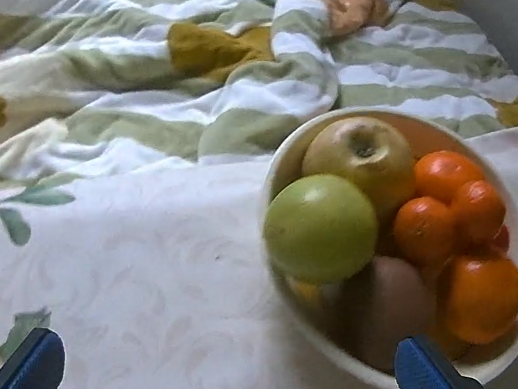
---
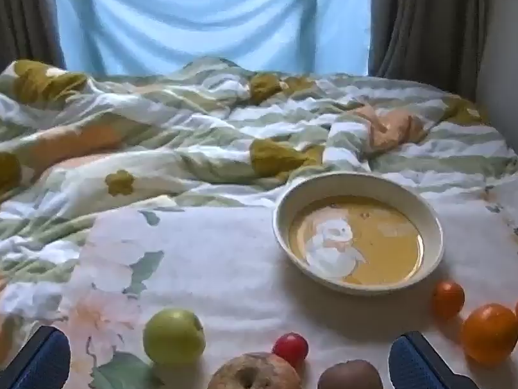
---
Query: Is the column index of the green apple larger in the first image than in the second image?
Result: Yes
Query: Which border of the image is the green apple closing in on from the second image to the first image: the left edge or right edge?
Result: Right edge
